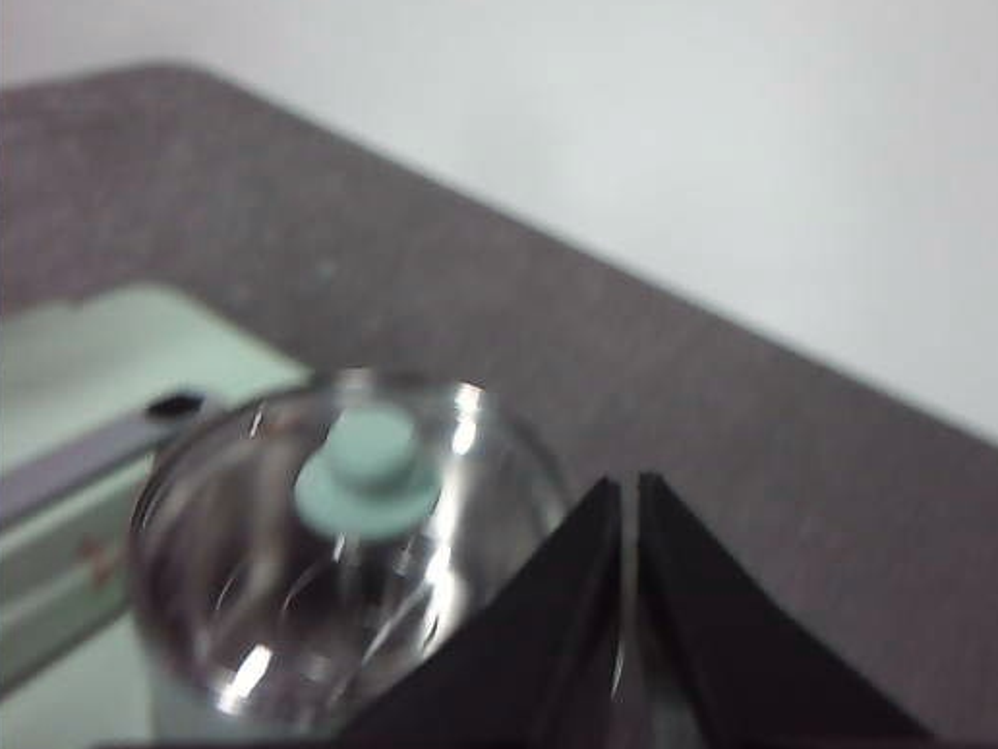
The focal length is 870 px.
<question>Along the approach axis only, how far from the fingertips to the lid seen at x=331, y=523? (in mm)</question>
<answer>141</answer>
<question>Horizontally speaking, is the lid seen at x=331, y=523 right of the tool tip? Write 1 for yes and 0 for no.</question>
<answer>0</answer>
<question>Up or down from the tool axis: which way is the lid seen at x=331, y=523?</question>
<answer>down</answer>
